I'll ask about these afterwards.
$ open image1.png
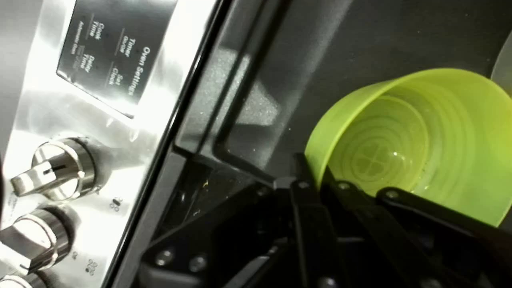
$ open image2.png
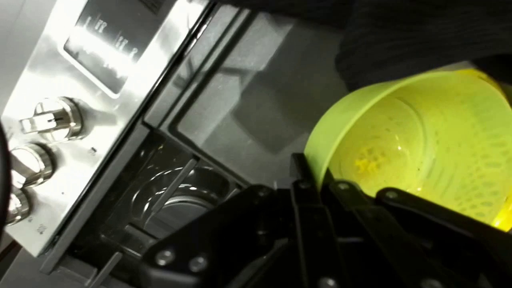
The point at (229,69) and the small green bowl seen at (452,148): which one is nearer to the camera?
The nearer one is the small green bowl seen at (452,148).

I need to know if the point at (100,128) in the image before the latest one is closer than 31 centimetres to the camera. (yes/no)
Yes.

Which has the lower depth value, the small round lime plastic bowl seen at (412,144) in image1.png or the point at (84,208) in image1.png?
The small round lime plastic bowl seen at (412,144) in image1.png, it seems.

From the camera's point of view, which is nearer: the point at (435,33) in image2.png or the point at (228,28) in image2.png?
The closer one is the point at (435,33) in image2.png.

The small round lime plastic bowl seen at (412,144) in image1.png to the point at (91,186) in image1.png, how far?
About 24.6 centimetres.

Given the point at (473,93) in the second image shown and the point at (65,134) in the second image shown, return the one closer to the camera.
The point at (473,93) in the second image shown.

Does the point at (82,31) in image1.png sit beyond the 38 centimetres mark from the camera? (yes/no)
No.

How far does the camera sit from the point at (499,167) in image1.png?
It's about 16.4 centimetres away.

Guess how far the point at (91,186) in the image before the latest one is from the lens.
24.1 centimetres.

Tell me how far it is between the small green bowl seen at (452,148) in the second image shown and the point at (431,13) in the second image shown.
8.3 centimetres

